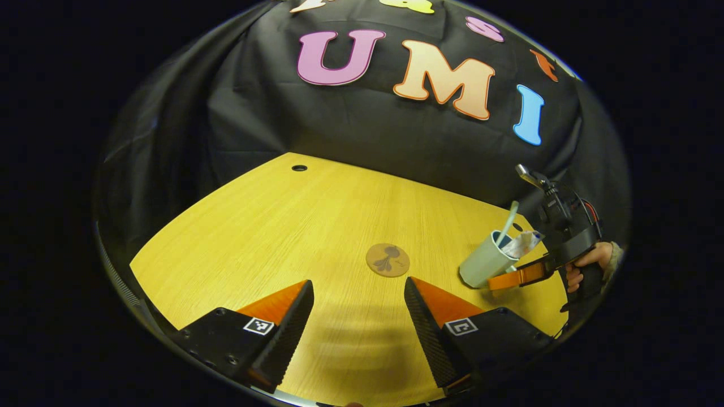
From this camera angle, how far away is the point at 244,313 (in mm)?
74

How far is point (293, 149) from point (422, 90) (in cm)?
54.0

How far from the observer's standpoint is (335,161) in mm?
662

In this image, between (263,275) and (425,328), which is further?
(263,275)

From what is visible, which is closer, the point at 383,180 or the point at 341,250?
the point at 341,250

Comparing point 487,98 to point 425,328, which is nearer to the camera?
point 425,328

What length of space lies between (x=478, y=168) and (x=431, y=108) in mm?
312

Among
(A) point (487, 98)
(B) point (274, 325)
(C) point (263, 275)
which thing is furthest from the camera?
(A) point (487, 98)

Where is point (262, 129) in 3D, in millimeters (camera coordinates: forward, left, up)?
(566, 390, 349)

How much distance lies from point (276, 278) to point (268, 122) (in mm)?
641

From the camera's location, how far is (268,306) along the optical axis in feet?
0.29

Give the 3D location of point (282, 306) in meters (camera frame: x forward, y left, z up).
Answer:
(0.092, 0.051, -0.072)

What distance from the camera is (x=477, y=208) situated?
560 mm

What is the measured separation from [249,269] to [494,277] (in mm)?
405

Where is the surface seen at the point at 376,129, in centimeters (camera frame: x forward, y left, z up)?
(56.7, -5.1, 30.4)

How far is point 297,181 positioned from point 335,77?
1.388 feet

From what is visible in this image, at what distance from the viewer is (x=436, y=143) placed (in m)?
0.56

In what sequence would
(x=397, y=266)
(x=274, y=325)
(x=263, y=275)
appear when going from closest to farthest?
(x=274, y=325) < (x=263, y=275) < (x=397, y=266)

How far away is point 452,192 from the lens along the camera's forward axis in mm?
629

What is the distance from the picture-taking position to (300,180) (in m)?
0.49

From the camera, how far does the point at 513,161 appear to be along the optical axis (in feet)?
1.71

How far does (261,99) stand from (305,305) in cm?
75.4

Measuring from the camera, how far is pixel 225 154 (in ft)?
1.89
